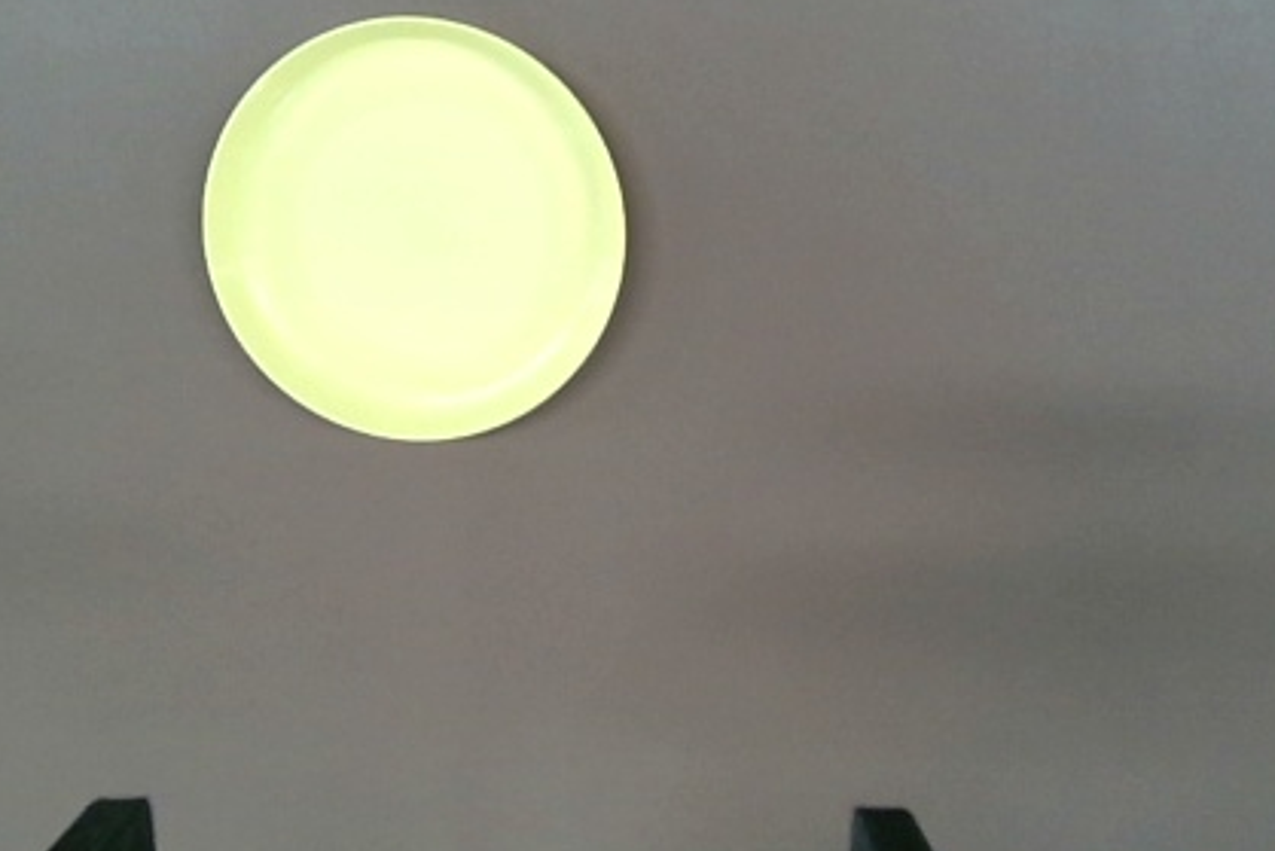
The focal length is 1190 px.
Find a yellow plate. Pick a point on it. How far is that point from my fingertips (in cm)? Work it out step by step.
Where the fingertips would meet: at (515, 837), depth ≈ 16.4 cm
Yellow plate: at (413, 187), depth ≈ 52.7 cm
Ahead = object depth - fingertip depth = 52.7 - 16.4 = 36.3 cm
Right of the fingertips ≈ -6.9 cm
Down from the fingertips ≈ -15.8 cm
Total distance = √(ahead² + right² + down²) = √(36.3² + (-6.9)² + (-15.8)²) = 40.2 cm
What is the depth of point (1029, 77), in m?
0.515
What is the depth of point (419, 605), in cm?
57.7
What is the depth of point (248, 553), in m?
0.573
